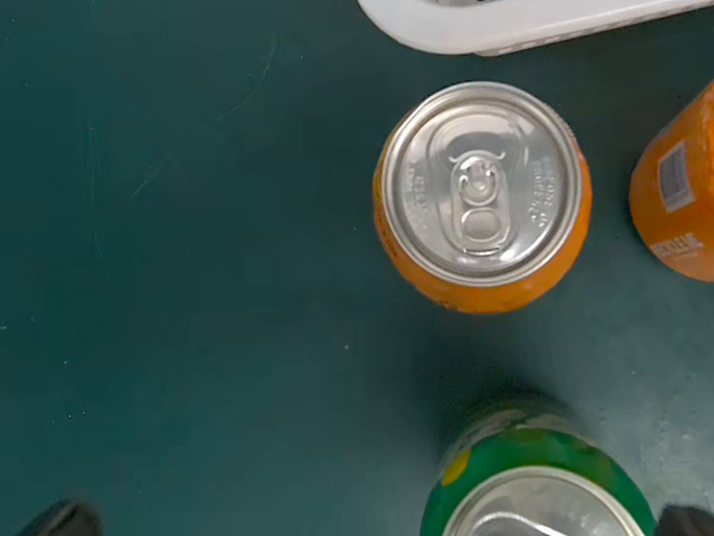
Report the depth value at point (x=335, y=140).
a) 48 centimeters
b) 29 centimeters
b)
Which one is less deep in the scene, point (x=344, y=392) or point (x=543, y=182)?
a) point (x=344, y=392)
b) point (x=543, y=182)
b)
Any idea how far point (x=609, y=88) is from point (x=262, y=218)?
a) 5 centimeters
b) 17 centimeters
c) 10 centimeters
b)
